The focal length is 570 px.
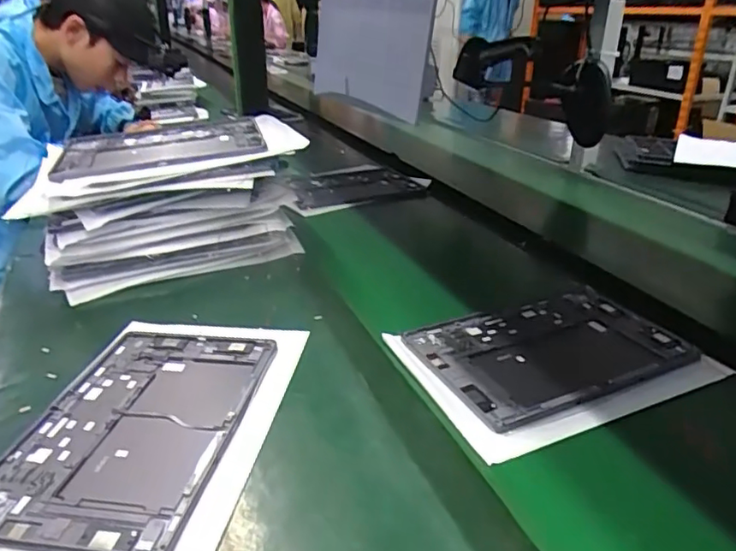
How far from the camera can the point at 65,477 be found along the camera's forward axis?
42.8 centimetres

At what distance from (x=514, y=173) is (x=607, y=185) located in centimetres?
18.0

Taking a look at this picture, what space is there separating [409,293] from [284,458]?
32.4 cm

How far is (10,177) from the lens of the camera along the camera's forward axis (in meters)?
1.03

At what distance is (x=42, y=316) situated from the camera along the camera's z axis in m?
1.29

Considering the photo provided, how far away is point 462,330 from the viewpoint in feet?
2.02

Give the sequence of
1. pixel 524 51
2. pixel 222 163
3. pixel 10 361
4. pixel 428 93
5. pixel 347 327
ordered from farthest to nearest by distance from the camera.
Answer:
pixel 428 93 > pixel 10 361 > pixel 524 51 > pixel 222 163 > pixel 347 327

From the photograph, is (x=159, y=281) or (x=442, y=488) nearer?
(x=442, y=488)

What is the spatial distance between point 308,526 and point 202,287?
0.43 metres

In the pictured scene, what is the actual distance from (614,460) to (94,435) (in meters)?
0.42

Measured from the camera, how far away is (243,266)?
77.1 centimetres

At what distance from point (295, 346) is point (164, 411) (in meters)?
0.15

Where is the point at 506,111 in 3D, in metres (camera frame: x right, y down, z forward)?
(0.509, -0.603, 2.101)

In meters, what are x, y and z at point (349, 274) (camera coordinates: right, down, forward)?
(-0.025, -0.002, 0.777)

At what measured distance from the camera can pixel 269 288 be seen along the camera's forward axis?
742mm

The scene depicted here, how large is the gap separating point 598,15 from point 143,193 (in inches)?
33.95

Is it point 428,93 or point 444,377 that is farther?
point 428,93

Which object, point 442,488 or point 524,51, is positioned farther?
point 524,51

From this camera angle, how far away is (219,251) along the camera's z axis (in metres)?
0.75

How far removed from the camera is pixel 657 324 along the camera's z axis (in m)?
0.62

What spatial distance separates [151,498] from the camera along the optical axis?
406 mm

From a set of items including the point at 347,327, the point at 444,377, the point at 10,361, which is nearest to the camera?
the point at 444,377

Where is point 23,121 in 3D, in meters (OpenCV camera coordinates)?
(-0.648, -0.290, 1.073)
